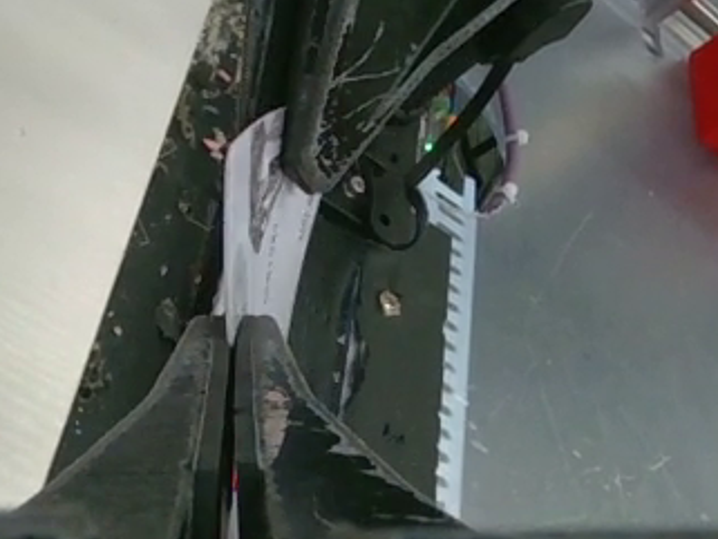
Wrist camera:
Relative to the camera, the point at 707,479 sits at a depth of 21.2 in.
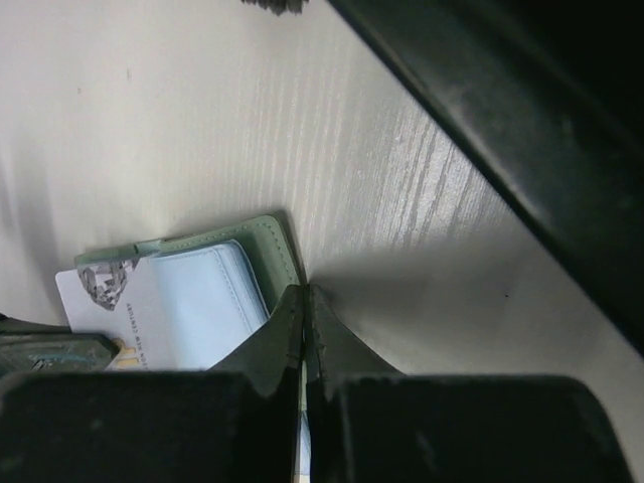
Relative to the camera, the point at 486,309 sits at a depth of 4.7 in.
